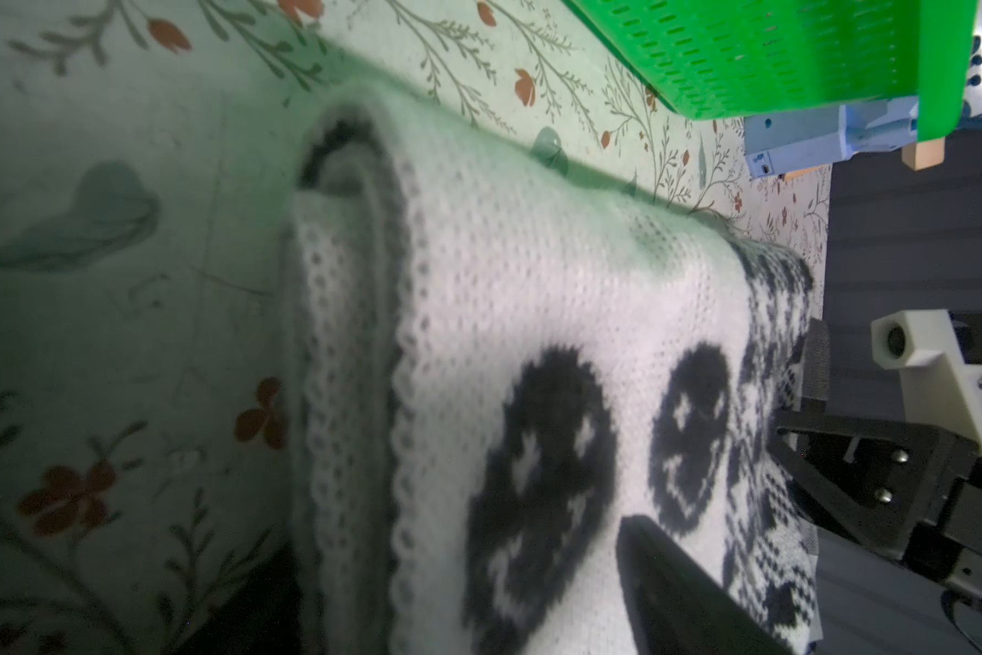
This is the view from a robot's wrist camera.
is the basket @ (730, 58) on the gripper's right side yes
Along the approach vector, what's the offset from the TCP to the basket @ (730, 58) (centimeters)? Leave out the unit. 10.6
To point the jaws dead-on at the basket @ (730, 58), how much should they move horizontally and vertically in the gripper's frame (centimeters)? 9.8 to the right and 11.0 up
